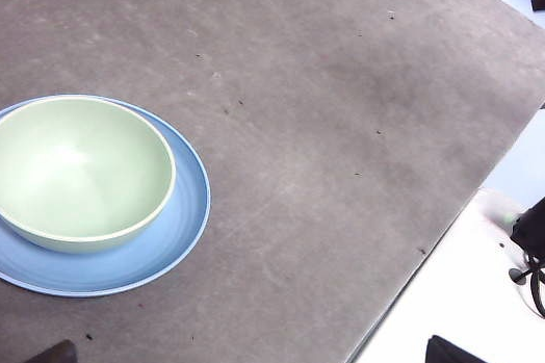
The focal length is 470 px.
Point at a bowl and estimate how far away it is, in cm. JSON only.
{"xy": [77, 172], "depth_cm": 41.0}
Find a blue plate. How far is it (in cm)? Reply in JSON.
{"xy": [39, 268], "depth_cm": 35.3}
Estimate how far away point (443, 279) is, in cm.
46.1
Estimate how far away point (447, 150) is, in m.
0.569
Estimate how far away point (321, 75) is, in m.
0.581
